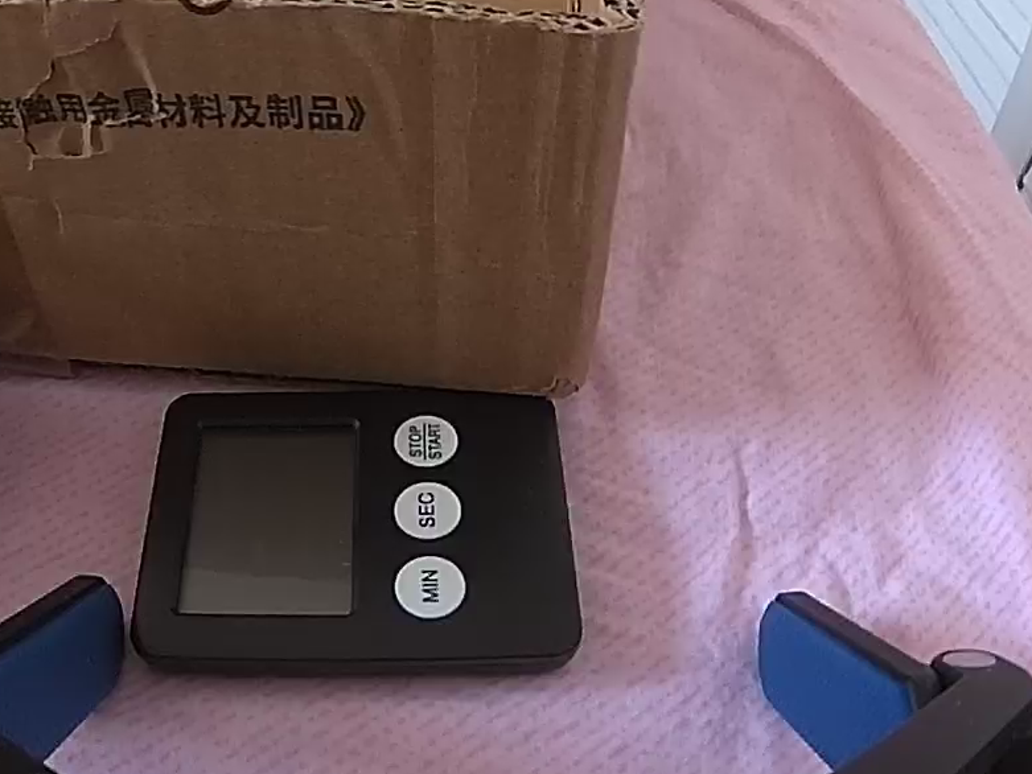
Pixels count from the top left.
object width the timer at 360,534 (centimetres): 6.8
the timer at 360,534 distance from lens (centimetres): 15.2
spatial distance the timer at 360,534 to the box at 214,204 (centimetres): 5.6
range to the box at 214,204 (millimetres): 143
